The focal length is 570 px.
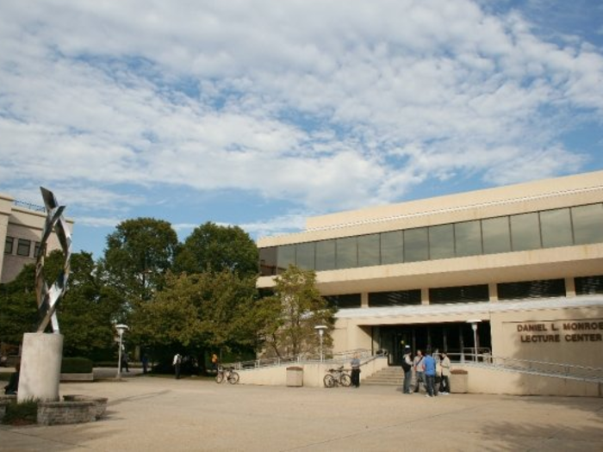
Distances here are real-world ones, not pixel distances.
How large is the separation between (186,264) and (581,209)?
34221 millimetres

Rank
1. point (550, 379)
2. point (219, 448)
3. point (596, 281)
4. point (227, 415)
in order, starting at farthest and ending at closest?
point (596, 281)
point (550, 379)
point (227, 415)
point (219, 448)

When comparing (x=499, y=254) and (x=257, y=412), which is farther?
(x=499, y=254)

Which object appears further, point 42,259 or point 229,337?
point 229,337

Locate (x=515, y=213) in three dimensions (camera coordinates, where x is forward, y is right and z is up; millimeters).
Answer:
(31406, 11753, 709)

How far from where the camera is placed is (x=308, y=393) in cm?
2362

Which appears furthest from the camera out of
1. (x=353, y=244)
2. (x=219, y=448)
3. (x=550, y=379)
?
(x=353, y=244)

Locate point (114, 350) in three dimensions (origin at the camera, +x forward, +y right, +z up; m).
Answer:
(58.31, -19.10, -12.73)

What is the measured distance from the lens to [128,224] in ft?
178

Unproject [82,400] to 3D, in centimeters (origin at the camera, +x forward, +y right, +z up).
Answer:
(1336, -512, -408)

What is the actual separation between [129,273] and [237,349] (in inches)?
788

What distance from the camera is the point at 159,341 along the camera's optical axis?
34.9m

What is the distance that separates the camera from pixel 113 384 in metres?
28.3

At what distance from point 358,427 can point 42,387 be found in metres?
7.38

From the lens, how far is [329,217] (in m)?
43.8

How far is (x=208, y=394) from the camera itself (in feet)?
72.5

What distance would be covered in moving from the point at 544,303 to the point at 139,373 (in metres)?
28.3

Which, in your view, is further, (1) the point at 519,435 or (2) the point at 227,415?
(2) the point at 227,415

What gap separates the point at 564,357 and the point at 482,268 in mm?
5995

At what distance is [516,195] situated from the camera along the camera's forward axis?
1404 inches

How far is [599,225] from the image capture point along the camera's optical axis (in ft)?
94.7

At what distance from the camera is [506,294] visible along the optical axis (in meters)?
33.1

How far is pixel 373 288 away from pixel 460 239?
725 centimetres
